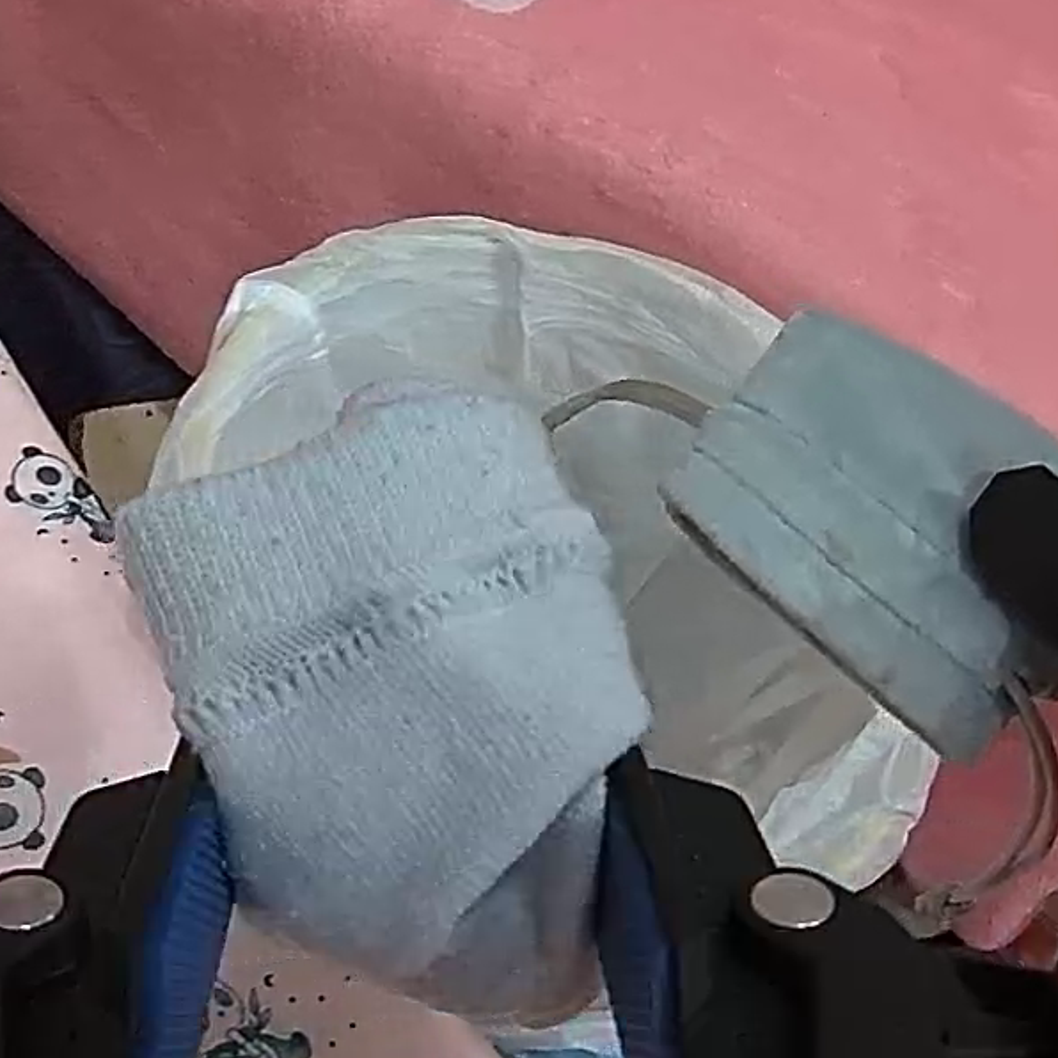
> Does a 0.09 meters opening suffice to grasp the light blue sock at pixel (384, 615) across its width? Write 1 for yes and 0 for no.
1
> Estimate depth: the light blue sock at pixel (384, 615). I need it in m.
0.095 meters
